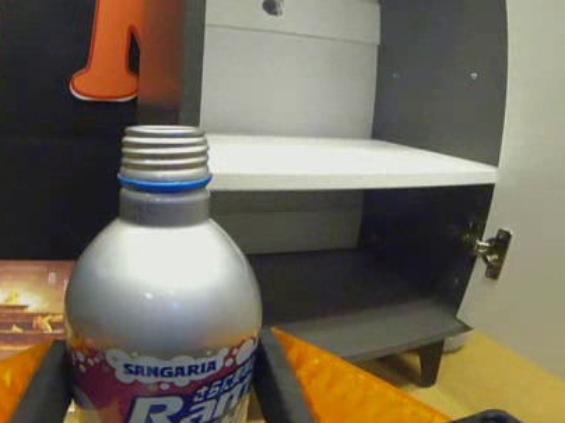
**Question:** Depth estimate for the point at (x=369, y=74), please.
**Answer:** around 17.3 centimetres

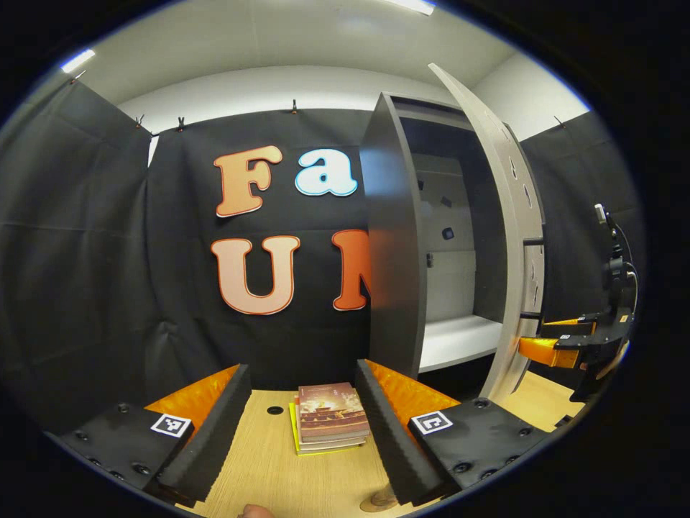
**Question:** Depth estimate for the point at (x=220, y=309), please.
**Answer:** around 19.2 centimetres

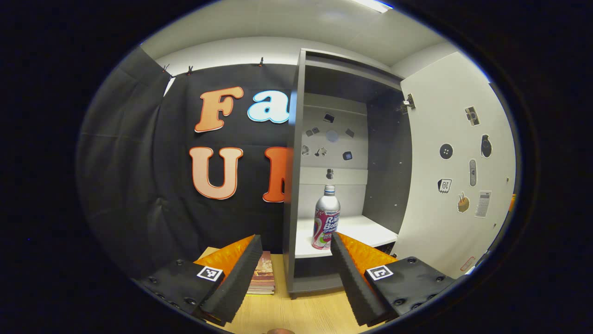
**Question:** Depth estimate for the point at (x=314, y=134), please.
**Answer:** around 58.1 centimetres

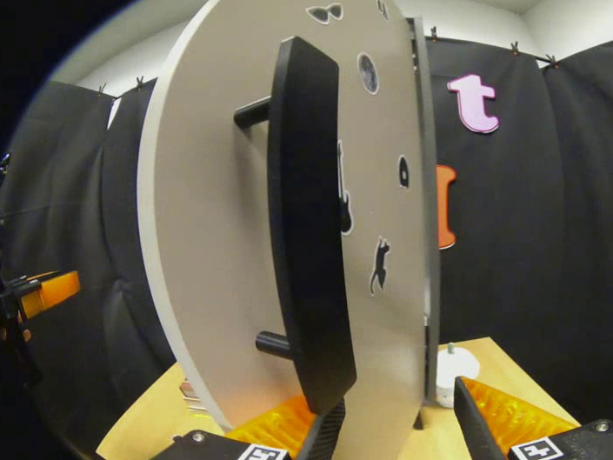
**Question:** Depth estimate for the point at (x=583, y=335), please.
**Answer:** around 48.4 centimetres

